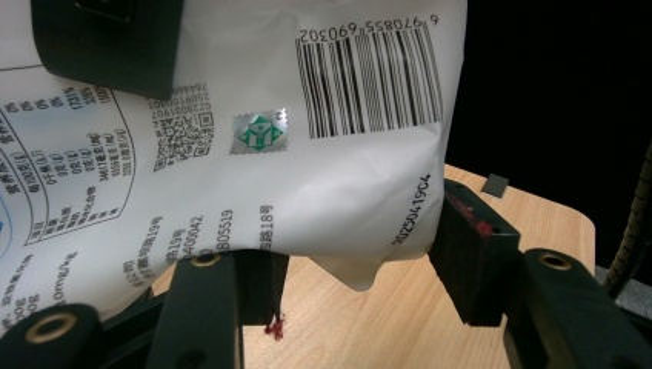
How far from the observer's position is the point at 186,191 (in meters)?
0.065

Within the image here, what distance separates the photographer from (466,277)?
0.071 m

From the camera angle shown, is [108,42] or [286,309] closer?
[108,42]

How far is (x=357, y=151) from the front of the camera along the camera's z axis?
0.213 ft

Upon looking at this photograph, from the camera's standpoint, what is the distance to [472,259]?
0.224ft

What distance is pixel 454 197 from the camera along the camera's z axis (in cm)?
7.8

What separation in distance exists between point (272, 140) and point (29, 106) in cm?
4.6

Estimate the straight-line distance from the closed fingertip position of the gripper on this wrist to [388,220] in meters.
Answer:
0.046

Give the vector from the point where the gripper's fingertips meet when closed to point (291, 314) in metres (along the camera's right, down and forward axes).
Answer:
(-0.032, 0.075, 0.099)

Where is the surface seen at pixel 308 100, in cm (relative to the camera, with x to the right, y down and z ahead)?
(-0.4, -1.6, 6.5)

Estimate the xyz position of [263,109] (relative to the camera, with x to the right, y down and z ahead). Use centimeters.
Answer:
(-1.2, -1.5, 6.5)

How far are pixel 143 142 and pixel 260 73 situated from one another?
0.090 feet

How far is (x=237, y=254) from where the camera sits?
6.3cm

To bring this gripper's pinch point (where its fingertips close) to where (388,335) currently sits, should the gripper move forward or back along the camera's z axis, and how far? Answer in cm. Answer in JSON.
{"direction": "forward", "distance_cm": 9.1}

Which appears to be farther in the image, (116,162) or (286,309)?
(286,309)

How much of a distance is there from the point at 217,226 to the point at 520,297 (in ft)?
0.193

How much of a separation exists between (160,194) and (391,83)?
0.165 ft

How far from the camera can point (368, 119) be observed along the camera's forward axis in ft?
0.215

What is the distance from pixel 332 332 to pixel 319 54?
18.2 cm

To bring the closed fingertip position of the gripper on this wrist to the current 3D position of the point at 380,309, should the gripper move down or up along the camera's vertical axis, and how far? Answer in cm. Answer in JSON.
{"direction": "down", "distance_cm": 7.5}

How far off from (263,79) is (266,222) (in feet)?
0.091

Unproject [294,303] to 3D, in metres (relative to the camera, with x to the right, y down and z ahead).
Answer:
(-0.021, 0.078, 0.220)

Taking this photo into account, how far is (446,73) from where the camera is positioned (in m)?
0.066

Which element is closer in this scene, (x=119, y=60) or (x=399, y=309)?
(x=119, y=60)

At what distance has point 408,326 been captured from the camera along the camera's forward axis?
21.1 cm
